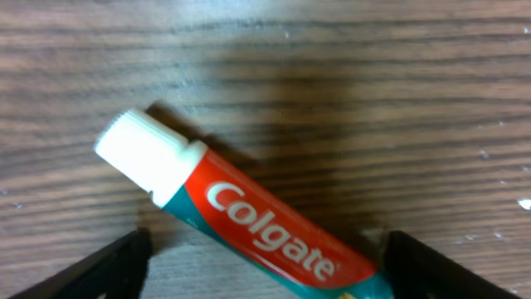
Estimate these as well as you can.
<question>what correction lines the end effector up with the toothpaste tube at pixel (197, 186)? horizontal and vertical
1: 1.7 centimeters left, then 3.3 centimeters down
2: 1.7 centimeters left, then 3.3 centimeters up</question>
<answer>2</answer>
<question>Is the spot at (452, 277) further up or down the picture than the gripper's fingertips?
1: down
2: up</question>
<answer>1</answer>
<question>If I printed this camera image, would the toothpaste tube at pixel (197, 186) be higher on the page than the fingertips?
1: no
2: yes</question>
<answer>2</answer>
